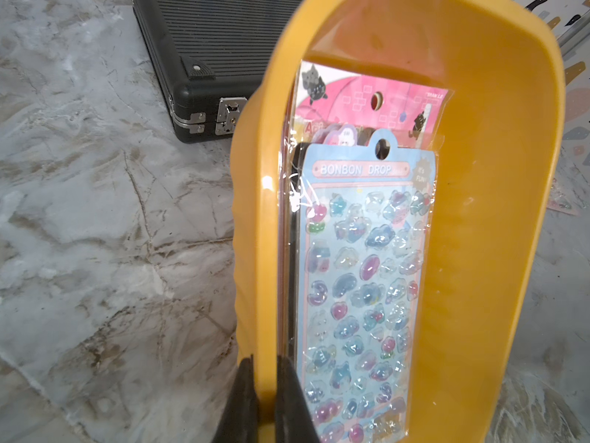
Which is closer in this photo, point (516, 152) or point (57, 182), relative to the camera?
point (516, 152)

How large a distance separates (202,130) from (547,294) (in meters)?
0.455

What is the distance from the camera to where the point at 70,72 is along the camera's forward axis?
236mm

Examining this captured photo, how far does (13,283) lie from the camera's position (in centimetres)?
14.9

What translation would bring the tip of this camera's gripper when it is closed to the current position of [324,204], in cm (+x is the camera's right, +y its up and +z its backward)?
(2.4, 6.1, -3.1)

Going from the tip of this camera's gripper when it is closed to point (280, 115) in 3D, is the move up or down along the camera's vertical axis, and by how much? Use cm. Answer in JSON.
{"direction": "up", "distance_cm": 8.2}

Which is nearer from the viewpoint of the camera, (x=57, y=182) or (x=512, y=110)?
(x=512, y=110)

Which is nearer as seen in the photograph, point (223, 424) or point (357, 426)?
point (223, 424)

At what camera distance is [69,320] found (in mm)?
153

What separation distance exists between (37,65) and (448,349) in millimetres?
423

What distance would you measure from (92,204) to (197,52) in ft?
0.508

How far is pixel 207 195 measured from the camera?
0.232 metres

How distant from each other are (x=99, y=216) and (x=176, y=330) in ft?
0.357

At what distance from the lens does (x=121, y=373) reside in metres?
0.152

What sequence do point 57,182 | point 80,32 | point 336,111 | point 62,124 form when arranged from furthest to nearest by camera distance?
point 80,32 → point 62,124 → point 57,182 → point 336,111

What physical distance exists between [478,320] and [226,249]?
0.182 metres

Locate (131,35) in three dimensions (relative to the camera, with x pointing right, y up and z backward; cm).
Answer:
(-19.8, 21.0, -28.6)

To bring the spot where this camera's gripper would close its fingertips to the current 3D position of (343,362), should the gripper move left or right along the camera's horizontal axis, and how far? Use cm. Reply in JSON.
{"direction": "right", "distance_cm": 3.7}

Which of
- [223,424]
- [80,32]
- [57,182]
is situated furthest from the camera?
[80,32]

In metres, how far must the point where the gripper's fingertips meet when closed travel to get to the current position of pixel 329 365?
0.056

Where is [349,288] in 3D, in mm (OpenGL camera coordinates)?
(28, -34, -137)

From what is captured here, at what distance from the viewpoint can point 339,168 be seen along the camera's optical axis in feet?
0.412

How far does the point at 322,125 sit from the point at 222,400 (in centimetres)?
18.0

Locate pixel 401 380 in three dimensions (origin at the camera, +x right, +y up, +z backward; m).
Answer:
(0.069, -0.098, -0.169)

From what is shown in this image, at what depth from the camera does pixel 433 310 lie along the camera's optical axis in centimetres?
17.3

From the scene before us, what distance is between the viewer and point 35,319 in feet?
0.479

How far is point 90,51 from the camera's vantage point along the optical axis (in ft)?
0.838
